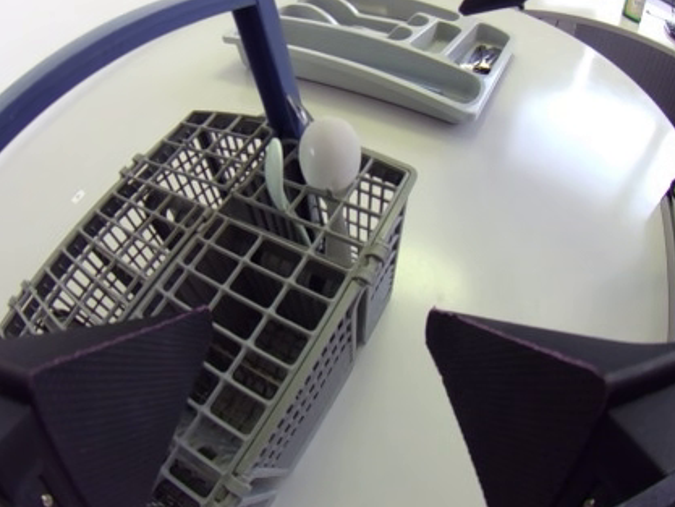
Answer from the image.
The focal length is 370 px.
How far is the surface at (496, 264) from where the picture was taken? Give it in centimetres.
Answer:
roughly 27.4 centimetres
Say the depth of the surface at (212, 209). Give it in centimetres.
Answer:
roughly 16.1 centimetres
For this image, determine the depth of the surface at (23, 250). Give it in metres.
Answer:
roughly 0.309 metres
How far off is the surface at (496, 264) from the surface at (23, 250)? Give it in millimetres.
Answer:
roughly 488 millimetres
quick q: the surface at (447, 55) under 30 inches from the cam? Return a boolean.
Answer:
true
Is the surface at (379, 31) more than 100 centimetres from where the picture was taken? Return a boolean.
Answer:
false
